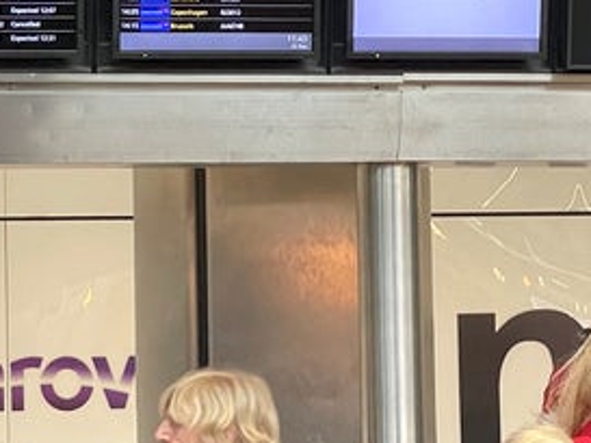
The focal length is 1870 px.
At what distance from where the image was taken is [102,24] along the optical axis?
161 inches

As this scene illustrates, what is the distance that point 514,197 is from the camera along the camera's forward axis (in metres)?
7.62

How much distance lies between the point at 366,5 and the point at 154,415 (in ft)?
5.61

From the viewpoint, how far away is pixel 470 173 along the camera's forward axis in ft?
25.2

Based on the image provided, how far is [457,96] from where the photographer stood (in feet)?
14.0

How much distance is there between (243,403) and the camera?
4000 millimetres

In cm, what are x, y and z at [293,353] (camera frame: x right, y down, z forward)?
(-1, 34, 480)

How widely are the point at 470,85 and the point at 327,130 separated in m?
0.36

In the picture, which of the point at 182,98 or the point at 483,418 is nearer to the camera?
the point at 182,98

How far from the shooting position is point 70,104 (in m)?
4.05

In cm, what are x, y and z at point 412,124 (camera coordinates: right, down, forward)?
(26, -22, 423)

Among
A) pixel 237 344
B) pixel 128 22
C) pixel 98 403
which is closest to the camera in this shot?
pixel 128 22

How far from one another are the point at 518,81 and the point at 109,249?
3262mm

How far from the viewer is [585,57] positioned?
4.30m

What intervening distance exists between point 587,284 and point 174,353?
9.43ft

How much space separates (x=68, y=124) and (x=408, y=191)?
2.59ft

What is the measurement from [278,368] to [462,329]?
8.96ft

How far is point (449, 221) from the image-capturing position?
762cm

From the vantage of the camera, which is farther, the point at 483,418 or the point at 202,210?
the point at 483,418

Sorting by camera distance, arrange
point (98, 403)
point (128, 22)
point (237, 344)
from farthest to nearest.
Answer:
point (98, 403) > point (237, 344) > point (128, 22)

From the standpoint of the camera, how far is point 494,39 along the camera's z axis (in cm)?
426

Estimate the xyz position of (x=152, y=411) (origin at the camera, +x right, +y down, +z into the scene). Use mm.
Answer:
(-414, 552, 5422)

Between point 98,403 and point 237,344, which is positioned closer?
point 237,344
